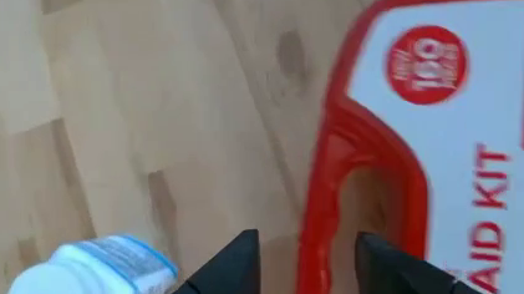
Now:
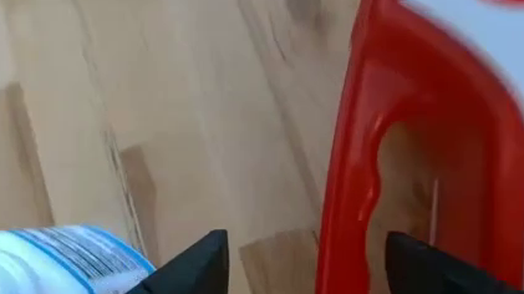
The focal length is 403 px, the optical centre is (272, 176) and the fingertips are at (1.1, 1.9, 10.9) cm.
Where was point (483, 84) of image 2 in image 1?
[401, 154]
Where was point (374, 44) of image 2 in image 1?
[333, 123]
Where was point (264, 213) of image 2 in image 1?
[260, 222]
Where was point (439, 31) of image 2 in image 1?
[373, 119]
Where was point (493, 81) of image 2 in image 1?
[407, 153]
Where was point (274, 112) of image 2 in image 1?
[267, 144]
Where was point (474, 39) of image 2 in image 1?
[395, 126]
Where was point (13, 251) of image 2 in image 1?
[82, 260]
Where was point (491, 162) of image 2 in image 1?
[406, 204]
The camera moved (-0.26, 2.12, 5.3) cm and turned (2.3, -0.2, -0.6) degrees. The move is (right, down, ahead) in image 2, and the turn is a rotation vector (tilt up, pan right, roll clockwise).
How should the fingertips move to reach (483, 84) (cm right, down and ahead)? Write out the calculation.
Match in image 1: (401, 154)
Lens distortion: small
Without the rotation = (401, 154) rotated by (-2.3, 0.2, 0.6) degrees = (403, 172)
Disparity in y = 172 - 84 = 88 px
Pixels from centre = 172 - 176 = -4 px
Depth = (focal length * move down - pixels from centre * move ahead) / disparity = (403 * 2.12 - (-4) * 5.3) / 88 = (854.36 - (-21.2)) / 88 = 875.56 / 88 = 9.9 cm
Right of the camera = (x - centre x) * depth / focal length = (483 - 272) * 9.9 / 403 = 5.2 cm
Down from the camera = (y - centre y) * depth / focal length = (84 - 176) * 9.9 / 403 = -2.3 cm
Offset = (right, down, depth) - fingertips = (5.2, -2.3, 9.9) - (1.1, 1.9, 10.9) = (4.1, -4.2, -1.0) cm
Between the fingers? no
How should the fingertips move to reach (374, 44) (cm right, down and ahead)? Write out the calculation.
Match in image 1: (333, 123)
Lens distortion: small
Without the rotation = (333, 123) rotated by (-2.3, 0.2, 0.6) degrees = (335, 140)
Disparity in y = 140 - 44 = 96 px
Pixels from centre = 140 - 176 = -36 px
Depth = (focal length * move down - pixels from centre * move ahead) / disparity = (403 * 2.12 - (-36) * 5.3) / 96 = (854.36 - (-190.8)) / 96 = 1045.16 / 96 = 10.9 cm
Right of the camera = (x - centre x) * depth / focal length = (374 - 272) * 10.9 / 403 = 2.8 cm
Down from the camera = (y - centre y) * depth / focal length = (44 - 176) * 10.9 / 403 = -3.6 cm
Offset = (right, down, depth) - fingertips = (2.8, -3.6, 10.9) - (1.1, 1.9, 10.9) = (1.7, -5.5, 0.0) cm
Between the fingers? no
